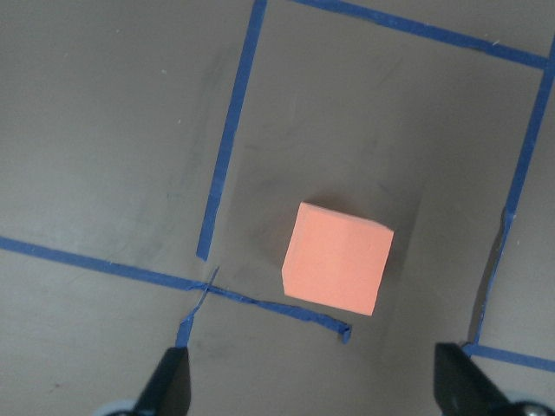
how far away is point (378,308) from the camera in this shot
I need it in mm.
333mm.
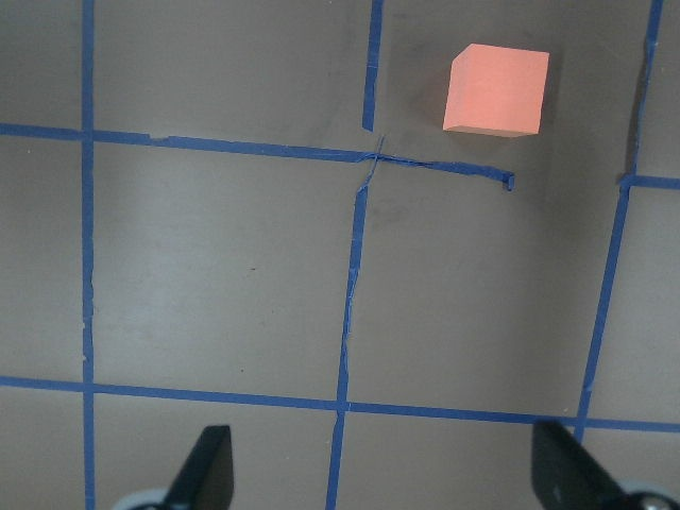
how far away is point (95,239) from the camera in this shot
I need it in mm.
443mm.
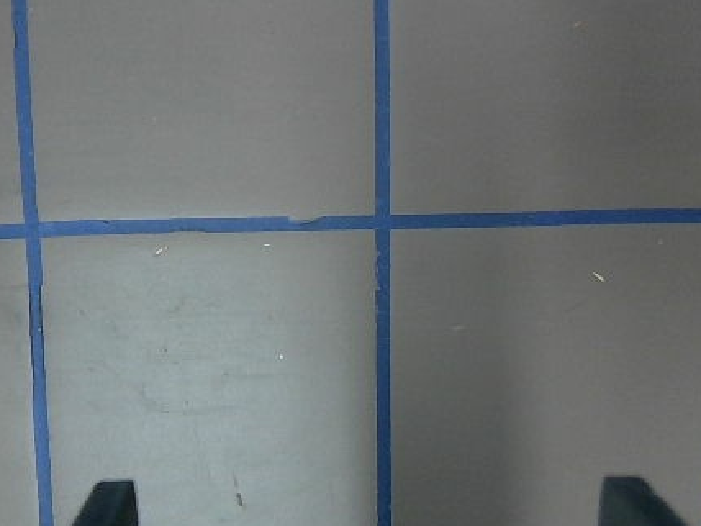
how far away is point (197,258) from the camera in this shot
I need it in mm.
523mm.
